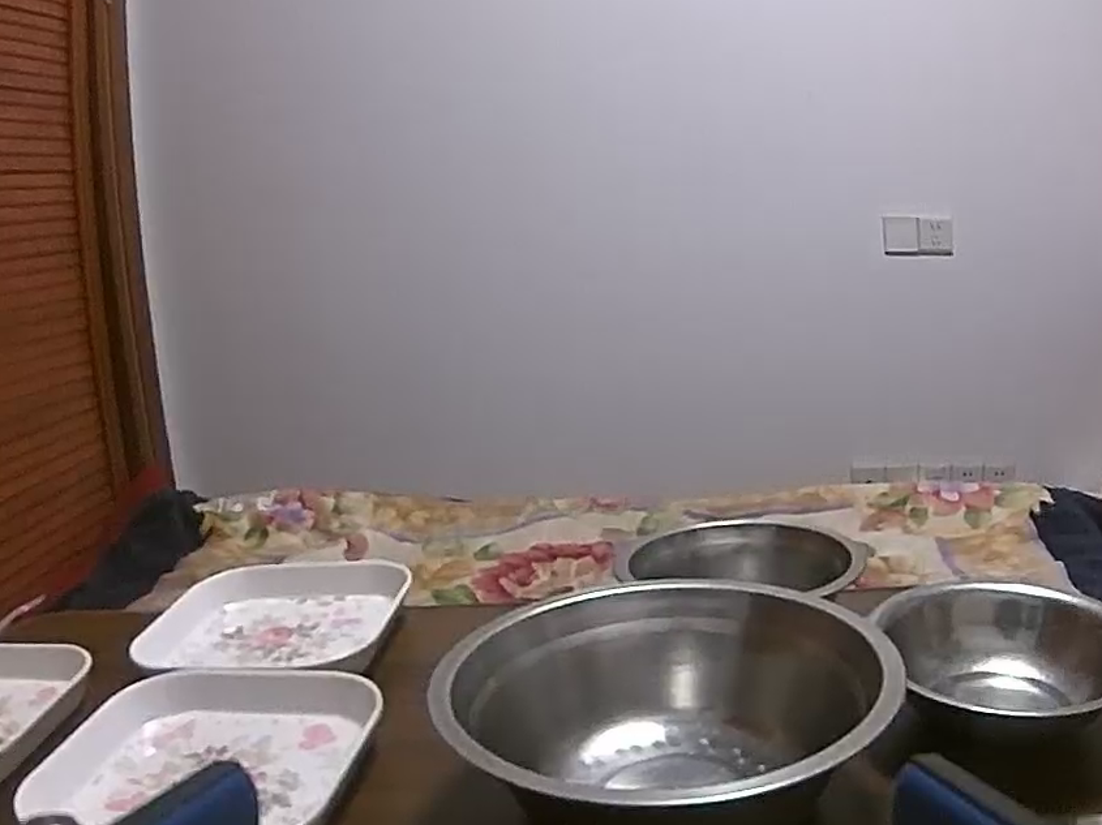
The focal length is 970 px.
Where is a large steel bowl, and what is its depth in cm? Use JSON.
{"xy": [667, 723], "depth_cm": 41.2}
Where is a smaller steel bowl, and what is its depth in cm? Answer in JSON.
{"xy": [805, 559], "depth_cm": 51.6}
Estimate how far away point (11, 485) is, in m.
1.163
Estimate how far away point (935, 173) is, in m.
2.022
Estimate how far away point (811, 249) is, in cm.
211.6
